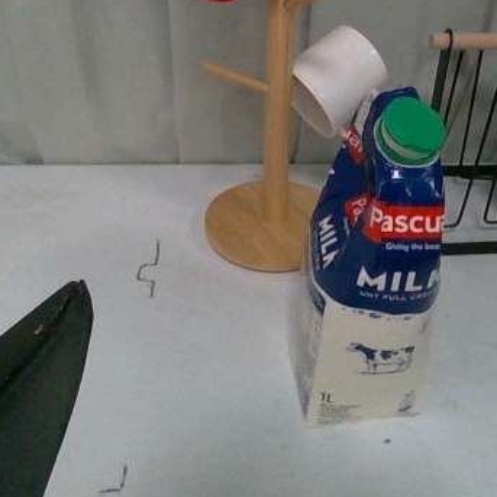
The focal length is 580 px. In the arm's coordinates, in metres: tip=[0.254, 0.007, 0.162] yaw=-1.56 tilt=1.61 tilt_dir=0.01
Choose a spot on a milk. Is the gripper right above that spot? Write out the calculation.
Milk: pixel (374, 273)
Where the gripper would land: below the picture
Offset right in the picture: about 0.050 m
Offset up in the picture: about 0.146 m
Picture right, in the arm's axes = (cos(yaw), sin(yaw)) = (cos(-1.56), sin(-1.56)) = (0.011, -1.000)
Picture up, in the arm's axes = (-sin(yaw), cos(yaw)) = (1.000, 0.011)
Move = offset right * picture right + offset up * picture up = 0.050 * (0.011, -1.000) + 0.146 * (1.000, 0.011) = (0.147, -0.048) m
New position = tip + move = (0.254, 0.007) + (0.147, -0.048) = (0.401, -0.041) m
Distance to move = sqrt(0.147^2 + (-0.048)^2) = 0.155 m
Lined up (within 0.02 m)? 0.155 >= 0.02, so no
